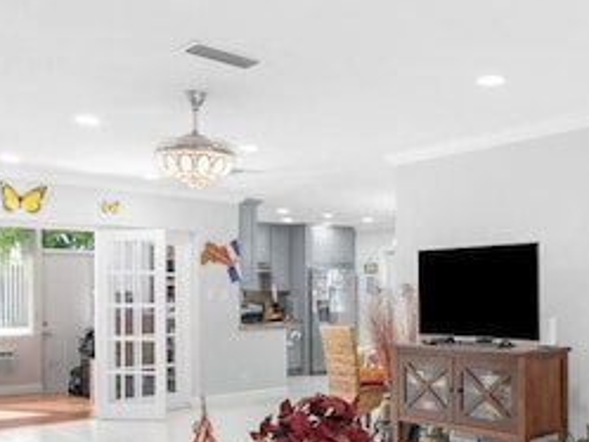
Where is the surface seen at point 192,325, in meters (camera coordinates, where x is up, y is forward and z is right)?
(-1.18, 7.92, -1.06)

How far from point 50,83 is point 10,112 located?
0.81 m

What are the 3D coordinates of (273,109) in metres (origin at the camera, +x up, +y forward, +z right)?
(0.67, 4.57, -0.09)

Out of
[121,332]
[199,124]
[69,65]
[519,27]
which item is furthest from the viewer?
[121,332]

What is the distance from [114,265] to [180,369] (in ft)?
4.31

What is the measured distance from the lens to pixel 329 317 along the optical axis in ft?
36.2

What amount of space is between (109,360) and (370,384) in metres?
3.02

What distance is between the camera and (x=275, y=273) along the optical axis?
35.6ft

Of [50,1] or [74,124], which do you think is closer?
[50,1]

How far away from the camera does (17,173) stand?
7.02m

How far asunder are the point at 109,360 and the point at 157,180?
6.21 feet

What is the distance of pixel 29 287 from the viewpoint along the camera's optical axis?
9852mm

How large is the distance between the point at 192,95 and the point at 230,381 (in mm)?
4676

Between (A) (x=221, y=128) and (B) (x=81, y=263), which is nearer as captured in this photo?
(A) (x=221, y=128)

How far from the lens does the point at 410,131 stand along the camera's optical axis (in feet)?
16.4

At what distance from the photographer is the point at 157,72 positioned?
393cm

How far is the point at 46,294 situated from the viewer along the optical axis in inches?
388

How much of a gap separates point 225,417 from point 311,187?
2571mm

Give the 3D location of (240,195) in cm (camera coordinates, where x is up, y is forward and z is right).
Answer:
(25, 820, -55)

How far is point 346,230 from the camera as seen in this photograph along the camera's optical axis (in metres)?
11.5

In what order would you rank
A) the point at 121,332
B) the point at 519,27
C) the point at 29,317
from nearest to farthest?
the point at 519,27 < the point at 121,332 < the point at 29,317

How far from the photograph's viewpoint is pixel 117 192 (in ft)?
25.0
